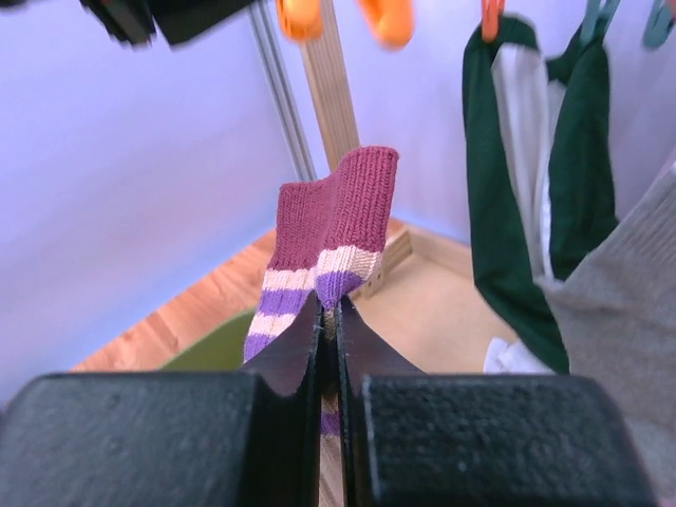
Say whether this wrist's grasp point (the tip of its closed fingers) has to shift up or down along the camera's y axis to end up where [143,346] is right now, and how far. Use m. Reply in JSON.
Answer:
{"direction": "down", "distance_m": 0.140}

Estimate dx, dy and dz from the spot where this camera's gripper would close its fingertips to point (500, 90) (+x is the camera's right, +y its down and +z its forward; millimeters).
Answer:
(135, -150, 177)

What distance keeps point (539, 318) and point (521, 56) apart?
0.257m

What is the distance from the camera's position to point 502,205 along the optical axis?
39.4cm

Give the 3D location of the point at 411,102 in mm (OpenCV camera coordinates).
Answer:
(123, -234, 641)

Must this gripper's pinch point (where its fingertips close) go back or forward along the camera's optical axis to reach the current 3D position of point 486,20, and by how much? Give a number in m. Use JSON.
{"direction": "forward", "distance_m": 0.150}

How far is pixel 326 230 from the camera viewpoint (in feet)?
0.477

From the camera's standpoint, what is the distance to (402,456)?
1.25 inches

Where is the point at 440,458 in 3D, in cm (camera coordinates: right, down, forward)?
(0.8, 1.6, 3.0)

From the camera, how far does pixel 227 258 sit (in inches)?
35.05

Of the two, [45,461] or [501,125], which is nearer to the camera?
[45,461]

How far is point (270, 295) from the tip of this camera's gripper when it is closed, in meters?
0.030

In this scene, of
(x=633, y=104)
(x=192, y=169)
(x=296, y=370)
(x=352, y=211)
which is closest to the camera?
(x=296, y=370)

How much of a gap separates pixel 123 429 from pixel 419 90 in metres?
0.656

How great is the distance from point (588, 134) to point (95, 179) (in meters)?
0.693

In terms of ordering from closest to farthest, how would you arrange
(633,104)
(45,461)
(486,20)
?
(45,461) → (486,20) → (633,104)

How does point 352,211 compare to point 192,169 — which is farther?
point 192,169

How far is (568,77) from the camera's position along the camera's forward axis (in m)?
0.330

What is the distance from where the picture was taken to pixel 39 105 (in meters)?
0.592

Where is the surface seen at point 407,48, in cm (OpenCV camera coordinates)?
(10.7, -29.6, 59.0)

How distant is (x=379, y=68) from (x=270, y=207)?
40.1cm

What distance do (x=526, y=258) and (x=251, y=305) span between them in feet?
1.480

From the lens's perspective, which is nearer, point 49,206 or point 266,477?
point 266,477

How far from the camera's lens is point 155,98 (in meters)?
0.695

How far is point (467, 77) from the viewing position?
1.086 feet

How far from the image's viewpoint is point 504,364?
1.536 ft

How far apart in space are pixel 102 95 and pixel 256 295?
40.5cm
